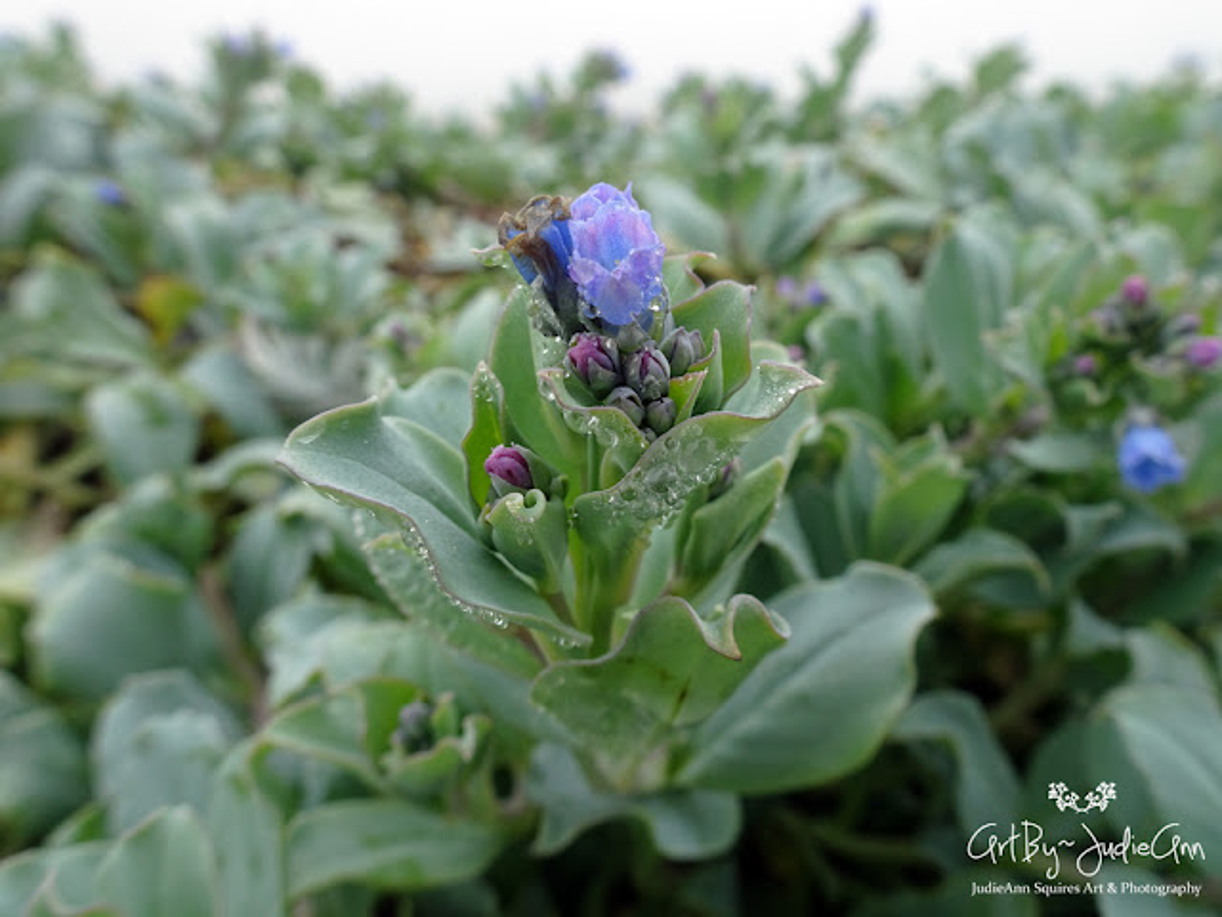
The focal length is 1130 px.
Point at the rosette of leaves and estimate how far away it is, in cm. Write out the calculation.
Location: (613, 541)
Opposite edges: (505, 226), (734, 833)
Apparent span = sqrt((734 - 505)**2 + (833 - 226)**2) = 649 px
Physical span ~ 7.6 cm
Depth = focal length * physical span / apparent span = 1130 * 7.6 / 649 = 13.2 cm
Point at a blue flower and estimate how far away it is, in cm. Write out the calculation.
Location: (615, 256)
Opposite edges: (600, 182), (629, 323)
Apparent span = sqrt((629 - 600)**2 + (323 - 182)**2) = 144 px
Physical span ~ 1.4 cm
Depth = focal length * physical span / apparent span = 1130 * 1.4 / 144 = 11.0 cm
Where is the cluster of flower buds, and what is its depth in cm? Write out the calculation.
Location: (634, 373)
Opposite edges: (566, 365), (703, 358)
Apparent span = sqrt((703 - 566)**2 + (365 - 358)**2) = 137 px
Physical span ~ 1.4 cm
Depth = focal length * physical span / apparent span = 1130 * 1.4 / 137 = 11.5 cm
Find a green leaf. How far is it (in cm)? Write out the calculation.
Location: (419, 493)
Opposite edges: (346, 409), (568, 639)
Apparent span = sqrt((568 - 346)**2 + (639 - 409)**2) = 320 px
Physical span ~ 3.6 cm
Depth = focal length * physical span / apparent span = 1130 * 3.6 / 320 = 12.7 cm
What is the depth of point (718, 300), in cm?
12.8
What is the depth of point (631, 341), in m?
0.116
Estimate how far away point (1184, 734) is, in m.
0.176
